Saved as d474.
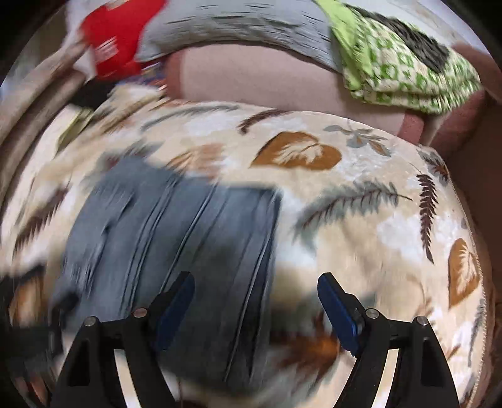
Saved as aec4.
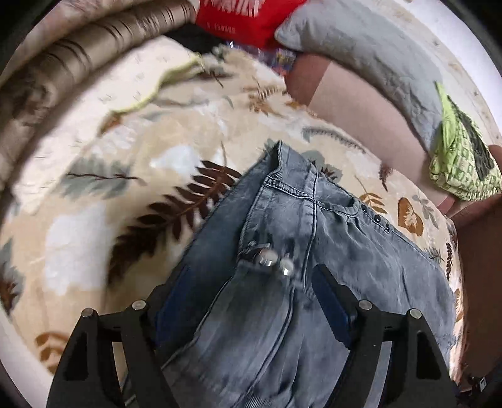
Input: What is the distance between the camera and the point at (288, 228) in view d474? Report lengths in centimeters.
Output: 23.4 centimetres
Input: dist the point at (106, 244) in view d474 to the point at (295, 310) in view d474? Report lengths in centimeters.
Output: 23.4 centimetres
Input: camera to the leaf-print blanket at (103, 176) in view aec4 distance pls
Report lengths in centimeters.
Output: 16.9 centimetres
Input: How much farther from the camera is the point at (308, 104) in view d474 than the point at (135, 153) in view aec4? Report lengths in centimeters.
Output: 24.5 centimetres
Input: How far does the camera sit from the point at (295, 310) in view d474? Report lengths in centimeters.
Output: 17.4 centimetres
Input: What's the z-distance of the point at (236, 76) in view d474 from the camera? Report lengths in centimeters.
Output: 39.9 centimetres
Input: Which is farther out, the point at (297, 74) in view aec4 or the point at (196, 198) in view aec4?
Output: the point at (297, 74) in view aec4
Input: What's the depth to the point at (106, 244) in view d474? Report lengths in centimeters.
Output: 19.0 centimetres
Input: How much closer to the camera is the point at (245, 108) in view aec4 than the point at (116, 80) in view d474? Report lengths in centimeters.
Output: 9.6 centimetres
